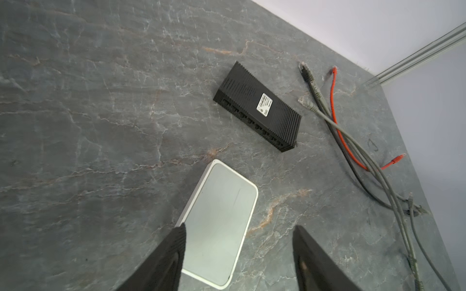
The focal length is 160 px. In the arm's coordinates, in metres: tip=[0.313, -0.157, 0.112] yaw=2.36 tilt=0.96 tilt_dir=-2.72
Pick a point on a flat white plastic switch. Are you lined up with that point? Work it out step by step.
Flat white plastic switch: at (219, 221)
Spot straight below the gripper: (195, 230)
Error right in the image ≈ 0.024 m
Error up in the image ≈ 0.007 m
Image right, in the arm's axes = (cos(yaw), sin(yaw)) = (cos(2.36), sin(2.36)) = (-0.710, 0.704)
Image up, in the arm's axes = (-sin(yaw), cos(yaw)) = (-0.704, -0.710)
Move = error right × image right + error up × image up = 0.024 × (-0.710, 0.704) + 0.007 × (-0.704, -0.710) = (-0.022, 0.012) m
New position = tip + move = (0.313, -0.157) + (-0.022, 0.012) = (0.291, -0.145) m
Length of the move = √((-0.022)² + 0.012²) = 0.025 m
Lined up (within 0.02 m)? 0.025 ≥ 0.02, so no
